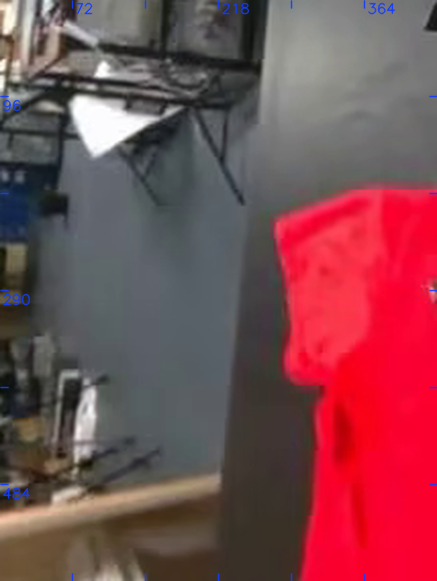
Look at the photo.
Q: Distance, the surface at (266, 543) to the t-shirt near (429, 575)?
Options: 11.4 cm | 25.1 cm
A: 25.1 cm
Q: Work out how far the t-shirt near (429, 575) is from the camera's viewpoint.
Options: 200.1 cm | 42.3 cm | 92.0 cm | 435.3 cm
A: 42.3 cm
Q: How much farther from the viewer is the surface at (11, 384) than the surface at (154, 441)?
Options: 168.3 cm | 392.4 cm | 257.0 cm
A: 257.0 cm
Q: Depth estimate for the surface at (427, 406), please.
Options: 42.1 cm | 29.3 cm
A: 42.1 cm
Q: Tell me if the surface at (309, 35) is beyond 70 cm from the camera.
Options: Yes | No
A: No
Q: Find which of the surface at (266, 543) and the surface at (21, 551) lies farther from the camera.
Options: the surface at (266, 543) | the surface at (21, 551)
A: the surface at (21, 551)
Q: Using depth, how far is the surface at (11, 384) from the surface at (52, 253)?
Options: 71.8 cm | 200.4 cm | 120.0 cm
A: 120.0 cm
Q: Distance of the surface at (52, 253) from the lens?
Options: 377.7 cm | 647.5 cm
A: 647.5 cm
